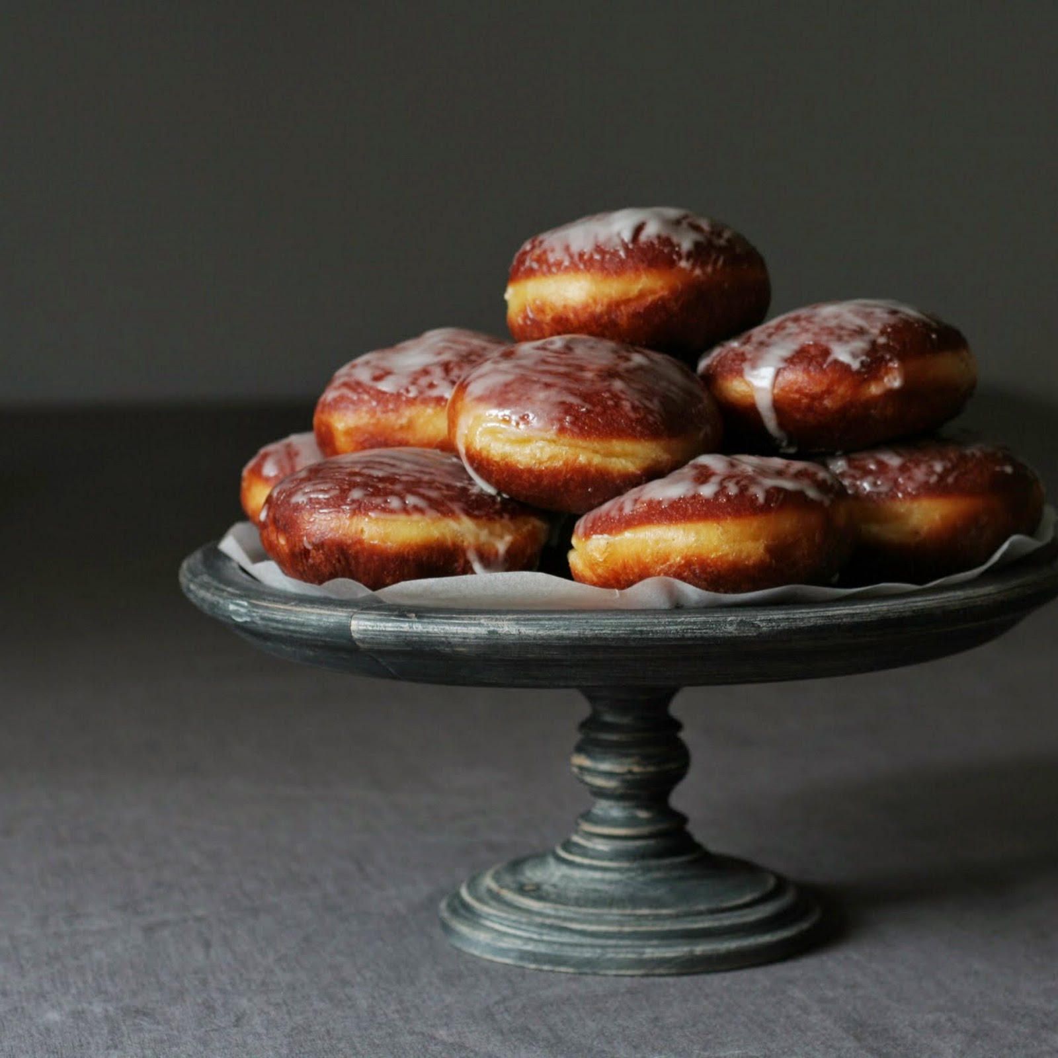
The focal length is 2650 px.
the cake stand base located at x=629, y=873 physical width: 12.2 centimeters.
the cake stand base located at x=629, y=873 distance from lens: 88.6 centimeters.
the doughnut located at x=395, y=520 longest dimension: 8.7 centimeters.
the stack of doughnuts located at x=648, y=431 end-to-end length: 24.3 centimeters.
